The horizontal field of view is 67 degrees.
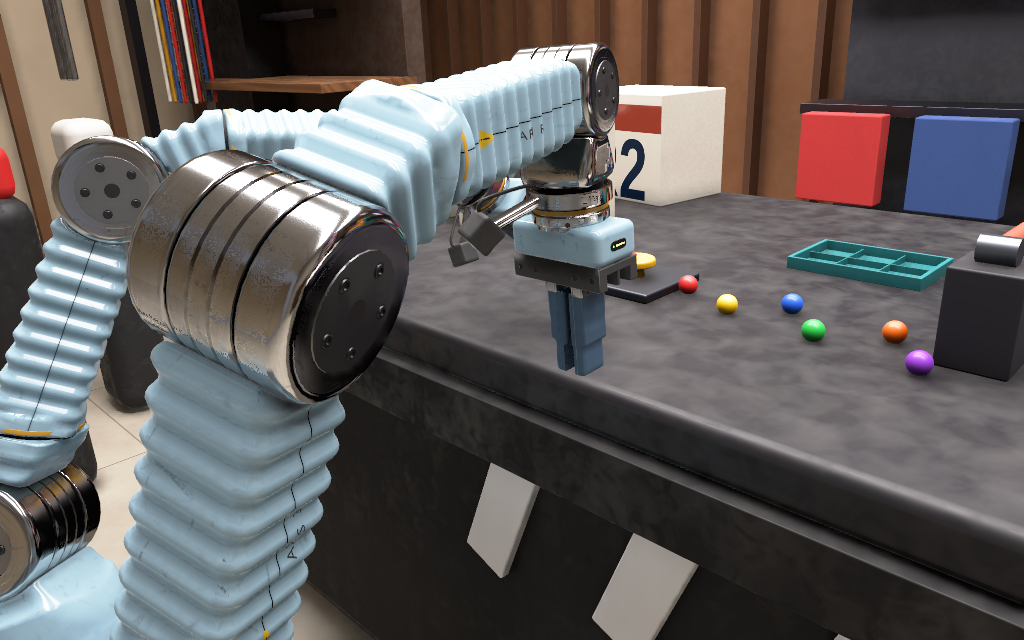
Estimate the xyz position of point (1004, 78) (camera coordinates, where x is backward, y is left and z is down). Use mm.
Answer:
(-2018, -1275, -625)

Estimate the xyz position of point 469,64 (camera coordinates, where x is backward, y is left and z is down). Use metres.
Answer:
(-4.069, 0.222, -1.334)

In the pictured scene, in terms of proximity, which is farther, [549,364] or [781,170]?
[781,170]

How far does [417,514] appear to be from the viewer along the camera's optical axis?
122.0 centimetres

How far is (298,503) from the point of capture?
0.393m

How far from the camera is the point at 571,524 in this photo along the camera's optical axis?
3.142 ft

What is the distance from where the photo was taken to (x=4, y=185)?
5.898 feet

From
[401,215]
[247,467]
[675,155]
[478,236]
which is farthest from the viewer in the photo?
[675,155]

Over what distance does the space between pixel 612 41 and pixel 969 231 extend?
7.814ft

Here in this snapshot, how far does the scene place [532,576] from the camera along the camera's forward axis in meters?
1.046

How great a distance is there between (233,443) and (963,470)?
55.7 cm

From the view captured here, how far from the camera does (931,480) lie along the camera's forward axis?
0.607 m

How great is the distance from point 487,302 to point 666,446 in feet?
1.278

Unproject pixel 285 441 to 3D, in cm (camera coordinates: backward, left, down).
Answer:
(-36.0, 10.5, 5.6)

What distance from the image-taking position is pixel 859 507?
0.619 metres

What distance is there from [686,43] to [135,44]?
2168mm

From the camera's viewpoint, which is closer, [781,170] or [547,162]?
[547,162]

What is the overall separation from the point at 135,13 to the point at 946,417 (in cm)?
319.7

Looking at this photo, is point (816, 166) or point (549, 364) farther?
point (816, 166)

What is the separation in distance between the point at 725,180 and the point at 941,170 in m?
1.264

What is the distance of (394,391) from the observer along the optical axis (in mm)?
1044

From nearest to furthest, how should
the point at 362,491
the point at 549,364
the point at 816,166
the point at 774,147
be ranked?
the point at 549,364 < the point at 362,491 < the point at 816,166 < the point at 774,147

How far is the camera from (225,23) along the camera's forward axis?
3147 mm
